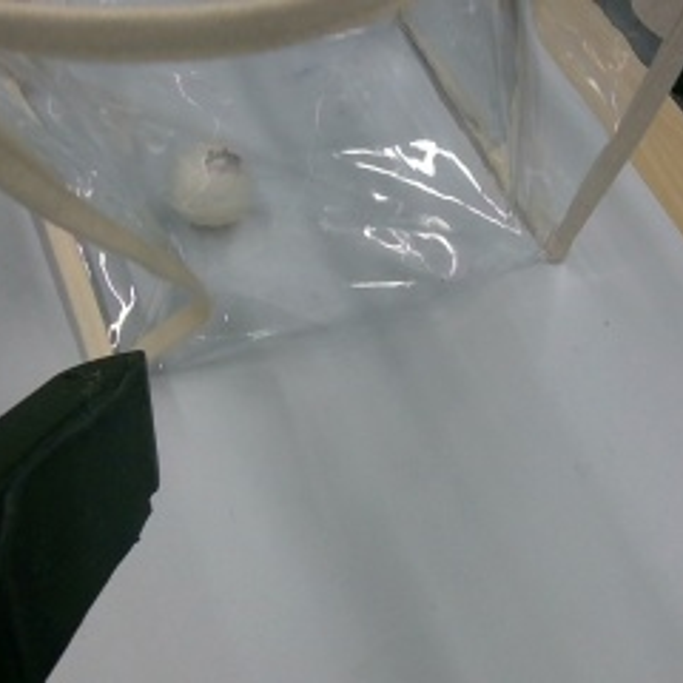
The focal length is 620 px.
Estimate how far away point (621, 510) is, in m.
0.28
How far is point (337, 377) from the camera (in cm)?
29.0
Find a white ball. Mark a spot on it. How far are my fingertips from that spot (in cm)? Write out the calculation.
Where the fingertips would meet: pixel (432, 377), depth ≈ 11.2 cm
White ball: pixel (209, 183), depth ≈ 32.8 cm
Ahead = object depth - fingertip depth = 32.8 - 11.2 = 21.6 cm
Right of the fingertips ≈ -10.1 cm
Down from the fingertips ≈ -9.0 cm
Distance = √(ahead² + right² + down²) = √(21.6² + (-10.1)² + (-9.0)²) = 25.5 cm
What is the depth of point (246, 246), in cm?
31.3
